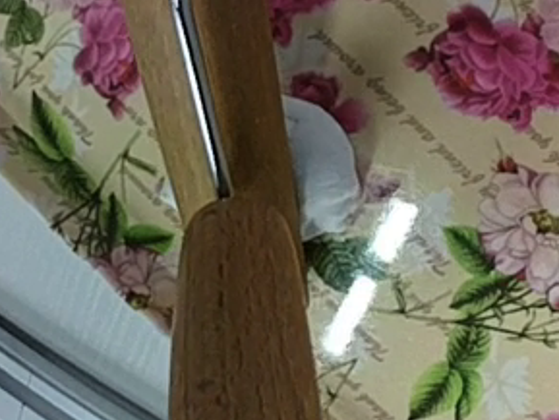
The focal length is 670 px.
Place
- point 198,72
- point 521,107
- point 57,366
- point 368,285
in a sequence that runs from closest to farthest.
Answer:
point 198,72 → point 521,107 → point 368,285 → point 57,366

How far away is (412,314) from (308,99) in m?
0.069

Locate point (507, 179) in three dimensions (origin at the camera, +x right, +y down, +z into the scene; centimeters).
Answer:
(6.1, -0.8, 17.0)

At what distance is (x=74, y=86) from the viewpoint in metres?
0.197

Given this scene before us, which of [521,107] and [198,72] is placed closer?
[198,72]

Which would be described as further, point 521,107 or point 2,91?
point 2,91

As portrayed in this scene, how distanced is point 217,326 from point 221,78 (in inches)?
1.91

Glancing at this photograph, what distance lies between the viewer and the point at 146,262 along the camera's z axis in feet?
0.688

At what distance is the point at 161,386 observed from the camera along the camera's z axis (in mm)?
231

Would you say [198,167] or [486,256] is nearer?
[198,167]

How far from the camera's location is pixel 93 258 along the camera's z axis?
20.7 centimetres

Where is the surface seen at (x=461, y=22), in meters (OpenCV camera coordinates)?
(0.046, -0.047, 0.160)

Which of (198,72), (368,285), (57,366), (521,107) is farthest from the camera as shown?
(57,366)

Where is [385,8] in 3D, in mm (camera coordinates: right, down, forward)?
(27, -51, 164)

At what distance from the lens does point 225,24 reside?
0.122m

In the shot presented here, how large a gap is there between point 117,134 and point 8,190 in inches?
2.13

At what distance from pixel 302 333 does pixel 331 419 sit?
11.8 cm

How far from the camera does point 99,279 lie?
0.730ft

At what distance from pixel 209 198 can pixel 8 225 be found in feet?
0.409

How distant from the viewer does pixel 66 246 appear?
222mm

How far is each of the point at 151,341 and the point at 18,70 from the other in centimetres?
10.2

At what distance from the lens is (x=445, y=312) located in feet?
0.616

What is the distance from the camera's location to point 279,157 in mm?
140
